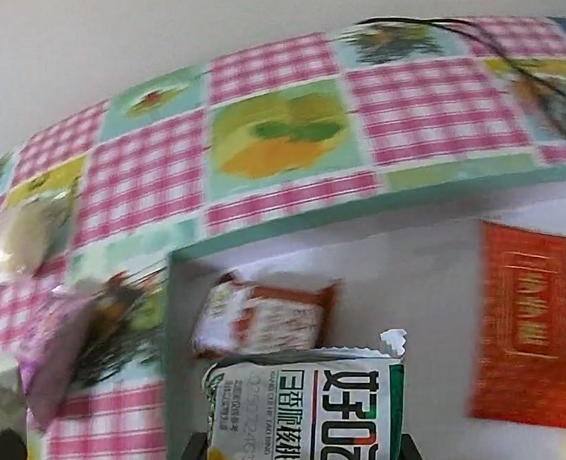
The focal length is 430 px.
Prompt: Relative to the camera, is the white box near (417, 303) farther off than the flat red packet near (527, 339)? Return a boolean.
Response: true

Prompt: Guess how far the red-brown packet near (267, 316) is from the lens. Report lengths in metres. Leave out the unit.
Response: 0.217

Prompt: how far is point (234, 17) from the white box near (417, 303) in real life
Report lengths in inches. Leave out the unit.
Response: 13.8

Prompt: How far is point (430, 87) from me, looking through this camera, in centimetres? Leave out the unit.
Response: 33.4

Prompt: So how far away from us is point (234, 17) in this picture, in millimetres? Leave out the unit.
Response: 417

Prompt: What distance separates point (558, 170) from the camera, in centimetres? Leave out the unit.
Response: 23.2

